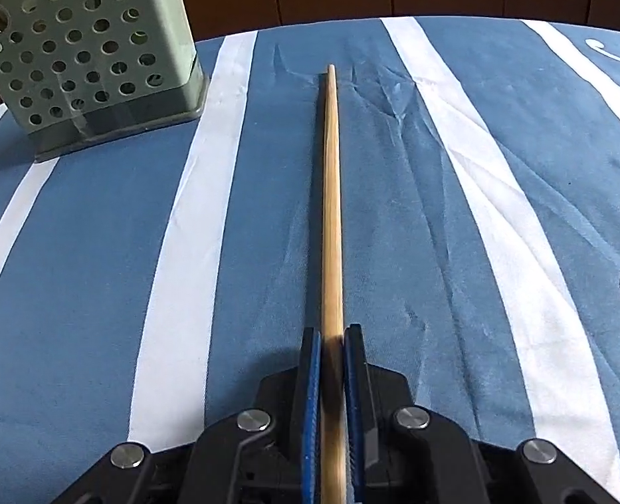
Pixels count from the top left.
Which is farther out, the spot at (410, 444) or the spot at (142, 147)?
spot at (142, 147)

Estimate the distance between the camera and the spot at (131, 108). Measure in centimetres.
22.4

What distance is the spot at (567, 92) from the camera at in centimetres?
21.7

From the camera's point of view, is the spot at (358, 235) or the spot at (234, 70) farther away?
spot at (234, 70)

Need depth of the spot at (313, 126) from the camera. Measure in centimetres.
21.4

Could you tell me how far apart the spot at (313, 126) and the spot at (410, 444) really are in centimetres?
17.6

